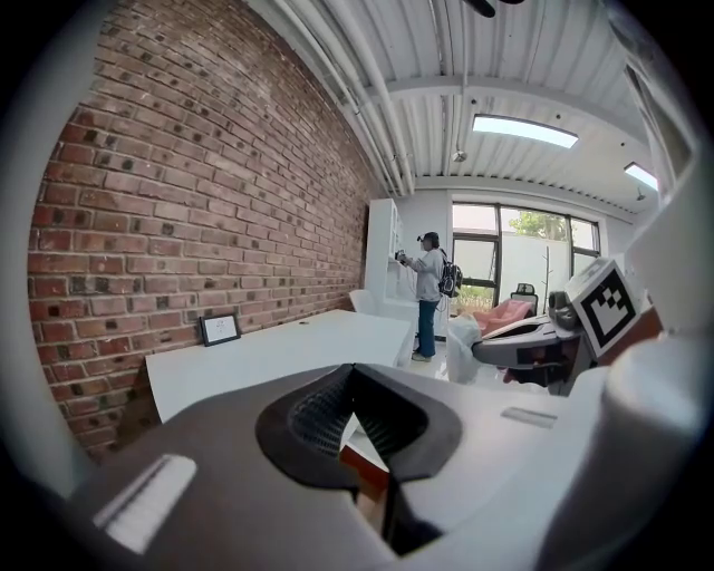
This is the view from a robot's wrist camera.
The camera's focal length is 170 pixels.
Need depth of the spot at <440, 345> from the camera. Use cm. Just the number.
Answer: 263.6
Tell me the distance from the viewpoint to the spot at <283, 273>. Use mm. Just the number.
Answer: 882
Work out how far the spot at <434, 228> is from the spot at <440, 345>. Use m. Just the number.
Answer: 2.068
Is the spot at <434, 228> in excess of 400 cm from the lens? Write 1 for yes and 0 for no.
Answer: 0
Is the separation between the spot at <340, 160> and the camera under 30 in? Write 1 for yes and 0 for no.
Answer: 0
